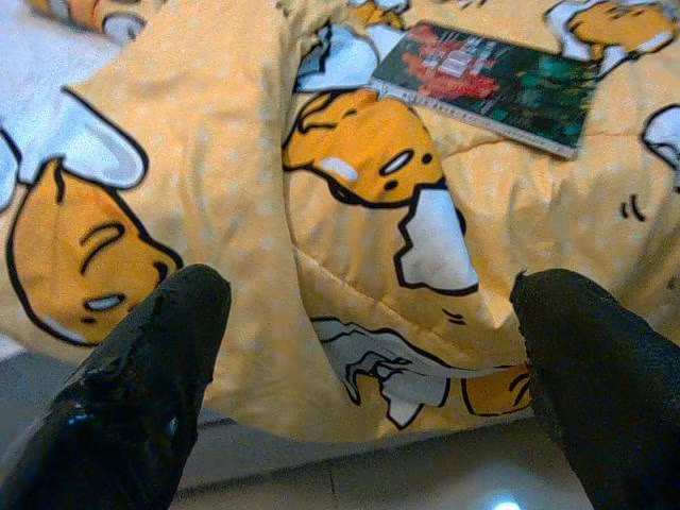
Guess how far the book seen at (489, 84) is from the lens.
~424mm
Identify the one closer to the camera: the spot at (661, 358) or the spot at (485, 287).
the spot at (661, 358)
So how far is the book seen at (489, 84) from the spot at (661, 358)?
~414mm
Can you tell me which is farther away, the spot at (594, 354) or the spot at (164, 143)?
the spot at (164, 143)
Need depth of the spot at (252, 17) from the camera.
~409mm
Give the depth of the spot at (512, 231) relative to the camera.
~354mm
